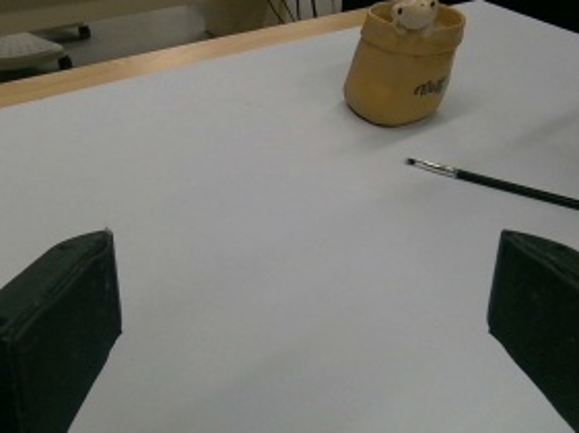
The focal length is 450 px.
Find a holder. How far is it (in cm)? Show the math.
Location: (402, 62)
Edge pixels: (360, 39), (450, 68)
Span in pixels = √((450 - 360)² + (68 - 39)²) = 95 px
Physical span ≈ 7.4 cm
Distance from the camera = focal length · physical span / span in pixels = 450 · 7.4 / 95 = 35.1 cm
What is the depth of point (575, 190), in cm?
31.4
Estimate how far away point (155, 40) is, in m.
2.08
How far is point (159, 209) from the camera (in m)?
0.29
